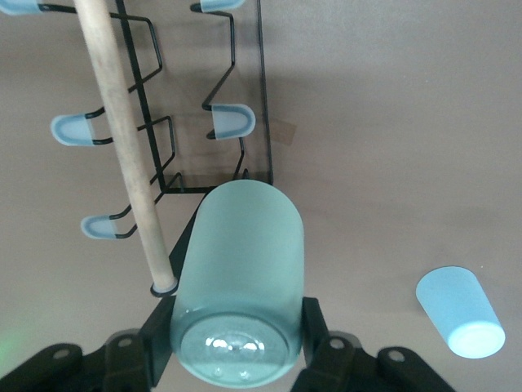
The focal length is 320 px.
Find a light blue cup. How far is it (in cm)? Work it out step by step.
Position in the image: (452, 297)
Endpoints: (437, 328), (486, 297)
Span in the image = sqrt((486 - 437)^2 + (328 - 297)^2) = 58 px
True span ≈ 6.6 cm
Depth = focal length * true span / span in the image = 320 * 6.6 / 58 = 36.4 cm
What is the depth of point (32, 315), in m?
0.509
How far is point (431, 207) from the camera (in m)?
0.362
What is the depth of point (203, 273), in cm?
13.6
